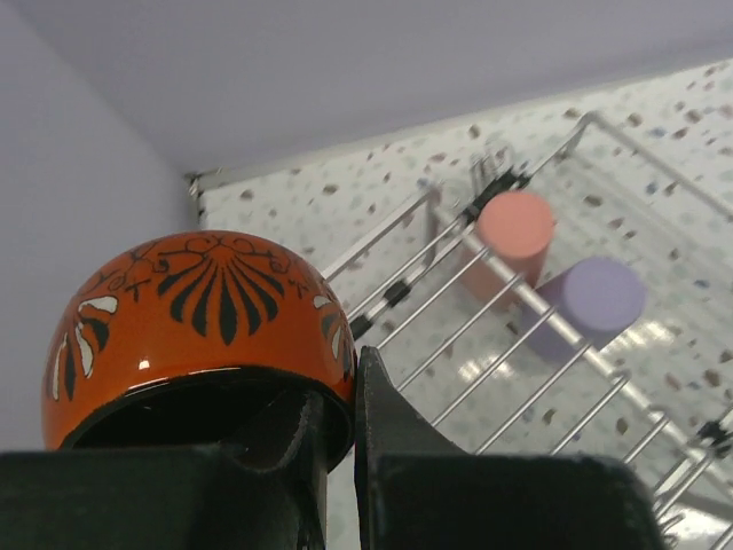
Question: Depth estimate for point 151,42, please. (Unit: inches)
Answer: Point 151,42 sits about 17.4in away.

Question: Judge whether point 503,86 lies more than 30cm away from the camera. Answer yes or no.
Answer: Yes.

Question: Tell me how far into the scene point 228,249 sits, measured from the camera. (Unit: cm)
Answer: Around 11.1cm.

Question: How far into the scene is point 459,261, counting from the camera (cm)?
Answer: 53.4cm.

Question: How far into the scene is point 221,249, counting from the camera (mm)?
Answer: I'd estimate 111mm.

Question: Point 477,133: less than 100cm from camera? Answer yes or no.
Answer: Yes.

